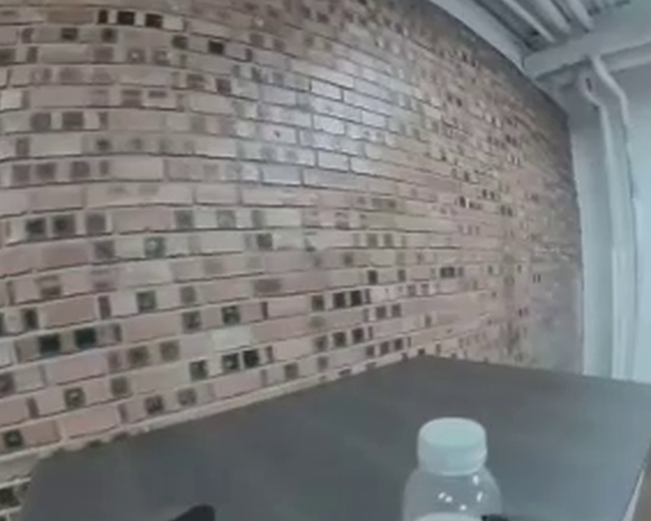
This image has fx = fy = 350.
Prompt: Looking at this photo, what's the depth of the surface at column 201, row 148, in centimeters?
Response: 86.2 centimeters.

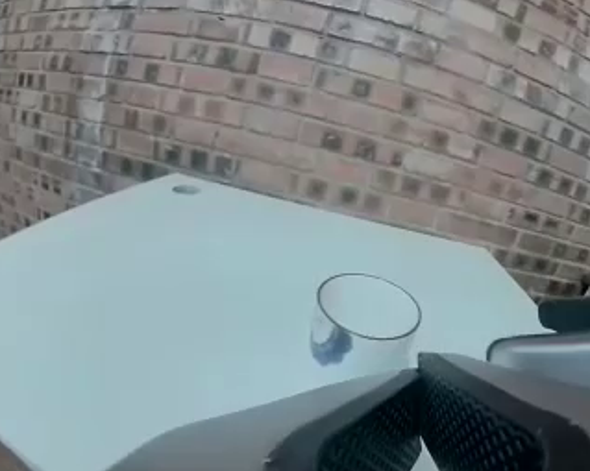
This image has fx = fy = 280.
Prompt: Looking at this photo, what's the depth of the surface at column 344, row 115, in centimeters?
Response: 57.3 centimeters.

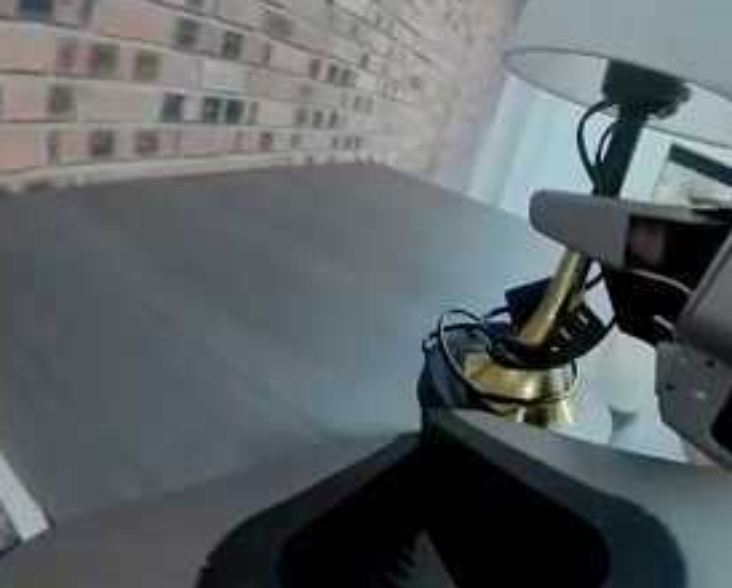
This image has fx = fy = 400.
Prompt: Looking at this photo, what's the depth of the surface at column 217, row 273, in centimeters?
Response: 42.5 centimeters.

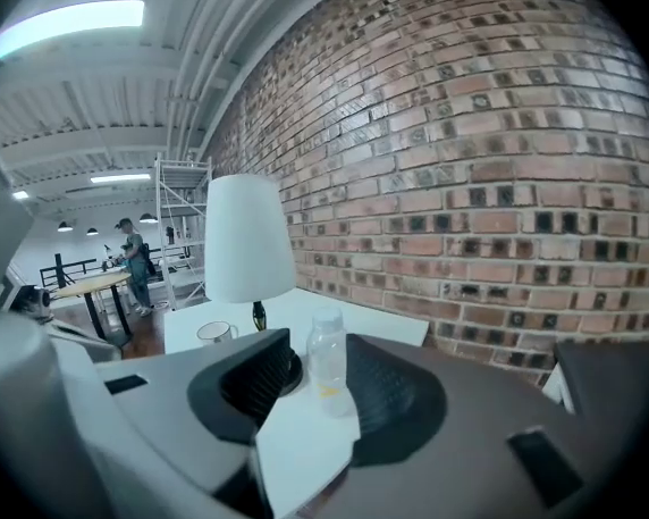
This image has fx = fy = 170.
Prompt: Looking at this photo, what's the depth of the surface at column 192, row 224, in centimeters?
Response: 264.9 centimeters.

